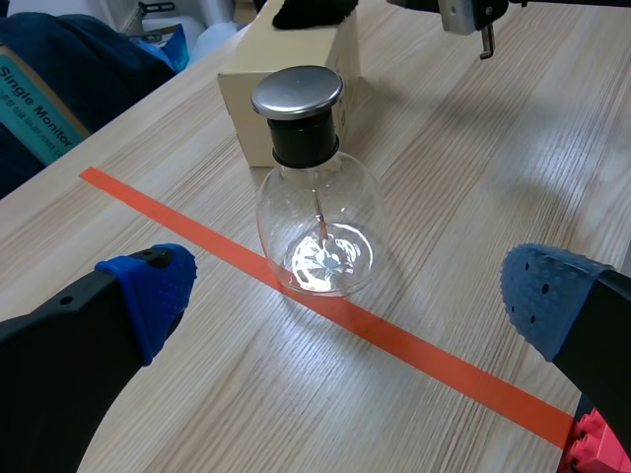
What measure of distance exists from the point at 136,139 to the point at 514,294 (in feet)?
1.595

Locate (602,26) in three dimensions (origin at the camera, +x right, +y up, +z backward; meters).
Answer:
(0.333, 0.257, -0.450)

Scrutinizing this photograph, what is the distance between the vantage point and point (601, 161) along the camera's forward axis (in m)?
0.330

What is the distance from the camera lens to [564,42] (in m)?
0.443

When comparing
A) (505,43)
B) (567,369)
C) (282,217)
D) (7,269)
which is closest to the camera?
(567,369)

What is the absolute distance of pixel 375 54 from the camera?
19.50 inches

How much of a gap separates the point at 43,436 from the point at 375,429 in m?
0.205

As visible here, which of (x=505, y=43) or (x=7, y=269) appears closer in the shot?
(x=7, y=269)

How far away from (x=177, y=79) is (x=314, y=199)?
1.407 ft

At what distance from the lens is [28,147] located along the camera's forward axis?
528 mm

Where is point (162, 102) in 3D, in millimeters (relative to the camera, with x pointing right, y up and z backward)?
(-211, 192, -520)

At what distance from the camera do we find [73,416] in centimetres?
7.0

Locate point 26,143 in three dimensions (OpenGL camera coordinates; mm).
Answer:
(-401, 139, -526)

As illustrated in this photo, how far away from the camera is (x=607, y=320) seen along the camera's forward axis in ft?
0.255

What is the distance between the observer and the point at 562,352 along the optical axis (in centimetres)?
8.9

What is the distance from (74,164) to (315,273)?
371 mm

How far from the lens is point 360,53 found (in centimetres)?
50.2

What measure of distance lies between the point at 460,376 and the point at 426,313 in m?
0.048

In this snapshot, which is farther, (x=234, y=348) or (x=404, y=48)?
(x=404, y=48)

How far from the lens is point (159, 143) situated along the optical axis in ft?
1.513

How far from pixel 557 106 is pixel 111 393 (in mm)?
444

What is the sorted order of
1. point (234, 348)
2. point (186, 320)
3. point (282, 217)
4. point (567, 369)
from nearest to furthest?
point (567, 369)
point (282, 217)
point (234, 348)
point (186, 320)

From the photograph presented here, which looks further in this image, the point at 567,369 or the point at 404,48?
the point at 404,48
